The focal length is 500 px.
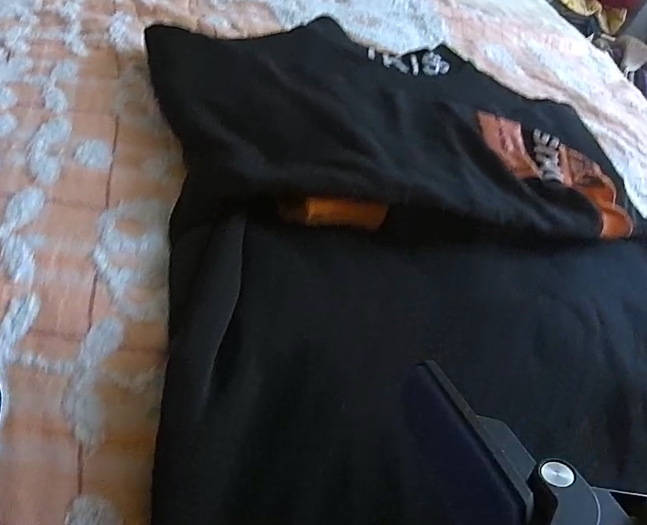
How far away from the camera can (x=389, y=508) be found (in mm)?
165

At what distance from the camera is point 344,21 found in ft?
1.462

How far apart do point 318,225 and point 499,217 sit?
0.107 meters

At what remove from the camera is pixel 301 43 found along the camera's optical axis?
344mm

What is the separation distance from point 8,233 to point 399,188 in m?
0.185

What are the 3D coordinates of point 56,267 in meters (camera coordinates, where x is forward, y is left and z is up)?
(0.183, 0.108, -0.003)

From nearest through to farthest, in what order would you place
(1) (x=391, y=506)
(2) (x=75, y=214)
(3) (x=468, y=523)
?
1. (3) (x=468, y=523)
2. (1) (x=391, y=506)
3. (2) (x=75, y=214)

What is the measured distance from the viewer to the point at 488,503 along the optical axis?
77mm

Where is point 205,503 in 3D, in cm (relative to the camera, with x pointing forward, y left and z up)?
(14.3, 3.4, -7.8)

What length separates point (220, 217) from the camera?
215 mm

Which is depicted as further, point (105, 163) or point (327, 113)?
point (327, 113)

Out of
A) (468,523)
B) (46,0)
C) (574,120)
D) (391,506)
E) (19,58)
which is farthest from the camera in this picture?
(574,120)

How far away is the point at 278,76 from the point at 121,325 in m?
0.186

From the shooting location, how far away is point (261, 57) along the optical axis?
0.993 feet

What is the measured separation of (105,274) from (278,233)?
0.078 metres

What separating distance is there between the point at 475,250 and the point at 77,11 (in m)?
0.339

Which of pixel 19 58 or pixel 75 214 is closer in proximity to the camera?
pixel 75 214

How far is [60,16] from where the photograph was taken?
1.016 feet

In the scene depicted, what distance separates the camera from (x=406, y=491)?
0.560ft

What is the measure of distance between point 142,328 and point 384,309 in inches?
3.97

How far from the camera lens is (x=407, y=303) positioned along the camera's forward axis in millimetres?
221

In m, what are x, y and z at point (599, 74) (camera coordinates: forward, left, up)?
(0.678, -0.470, 0.284)

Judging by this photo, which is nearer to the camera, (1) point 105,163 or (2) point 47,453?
(2) point 47,453
